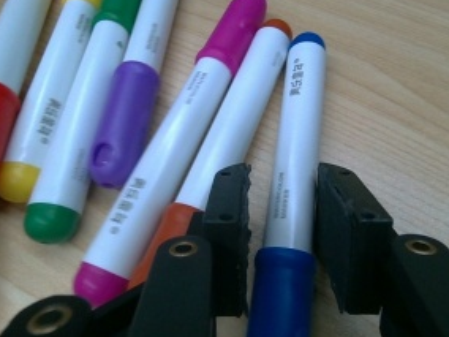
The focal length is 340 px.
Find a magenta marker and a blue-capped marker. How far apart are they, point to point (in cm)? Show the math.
Magenta marker: at (117, 247), depth ≈ 8.7 cm
Blue-capped marker: at (279, 328), depth ≈ 7.4 cm
Offset in the image plane ≈ 4.2 cm
Depth offset = 8.7 - 7.4 = 1.3 cm
Distance = √(offset in the image plane² + depth offset²) = √(4.2² + 1.3²) = 4.4 cm
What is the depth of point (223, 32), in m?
0.135
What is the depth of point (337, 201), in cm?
7.8
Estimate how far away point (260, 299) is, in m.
0.079
